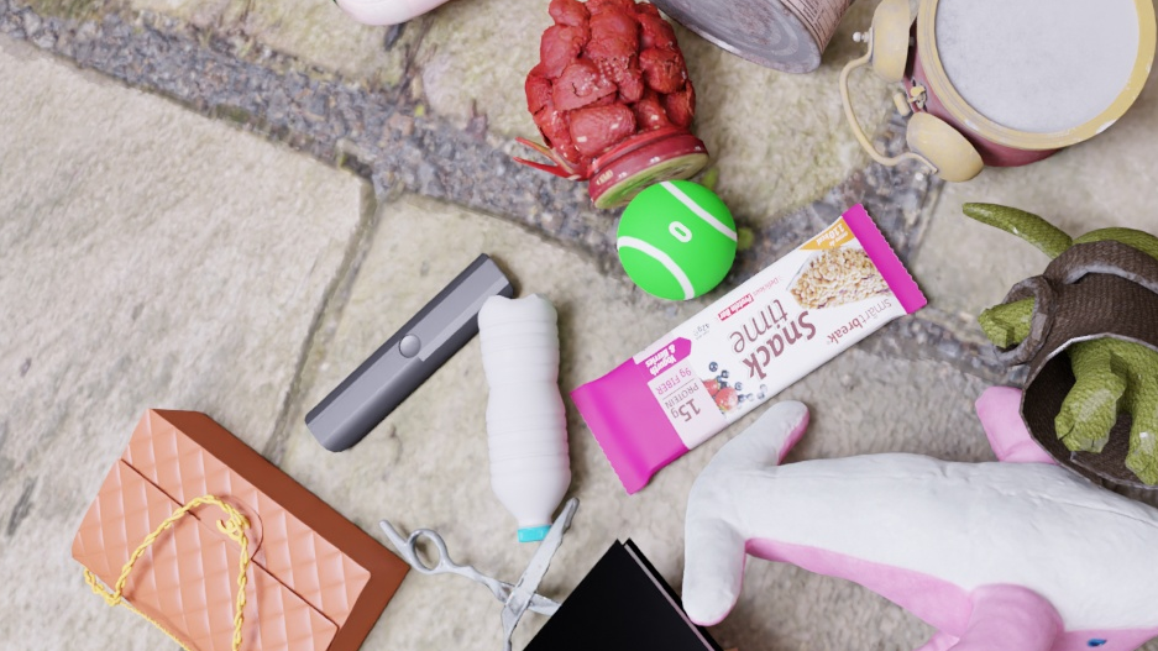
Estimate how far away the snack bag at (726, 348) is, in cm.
62.9
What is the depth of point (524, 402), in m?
0.610
